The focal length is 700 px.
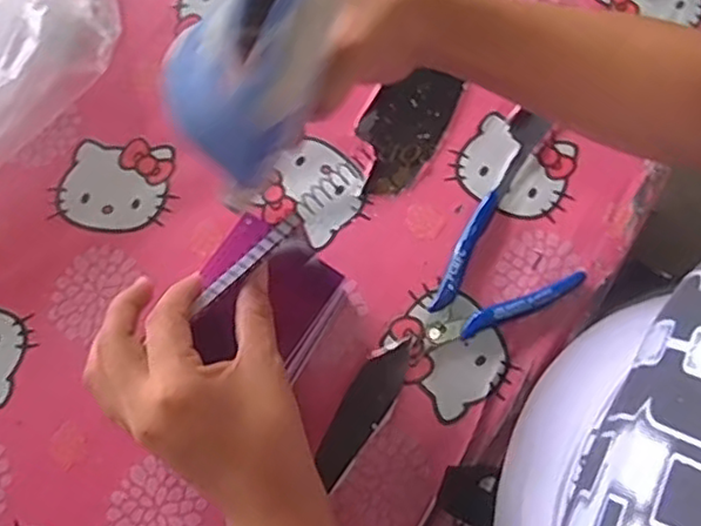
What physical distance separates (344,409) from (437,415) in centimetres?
6.2

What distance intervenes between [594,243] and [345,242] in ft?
0.578

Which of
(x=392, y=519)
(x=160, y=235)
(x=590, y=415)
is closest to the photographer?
(x=590, y=415)

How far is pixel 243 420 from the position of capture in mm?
326

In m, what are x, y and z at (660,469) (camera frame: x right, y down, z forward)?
(0.105, 0.070, 0.236)

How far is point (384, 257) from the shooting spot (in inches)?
19.63

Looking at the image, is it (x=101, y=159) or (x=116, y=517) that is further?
(x=101, y=159)

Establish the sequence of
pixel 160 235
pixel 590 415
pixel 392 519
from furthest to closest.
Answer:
pixel 160 235 > pixel 392 519 > pixel 590 415

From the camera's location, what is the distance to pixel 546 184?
1.640 feet

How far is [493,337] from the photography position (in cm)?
47.5

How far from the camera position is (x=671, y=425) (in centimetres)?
24.0

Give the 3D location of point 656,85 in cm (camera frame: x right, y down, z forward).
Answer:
(16.7, -9.7, 37.2)

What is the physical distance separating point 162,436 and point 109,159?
27.8cm

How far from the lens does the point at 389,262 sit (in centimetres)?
49.7

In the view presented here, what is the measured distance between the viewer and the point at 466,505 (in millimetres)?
438

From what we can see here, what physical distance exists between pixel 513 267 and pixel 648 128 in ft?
0.455

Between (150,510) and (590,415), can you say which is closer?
(590,415)

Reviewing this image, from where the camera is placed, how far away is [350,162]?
0.516 meters

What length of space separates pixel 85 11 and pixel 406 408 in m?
0.369

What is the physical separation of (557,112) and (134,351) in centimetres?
26.6

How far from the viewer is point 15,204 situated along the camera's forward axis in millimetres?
525

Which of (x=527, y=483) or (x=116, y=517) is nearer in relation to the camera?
(x=527, y=483)

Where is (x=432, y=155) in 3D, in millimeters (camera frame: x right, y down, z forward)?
(61, -79, 513)
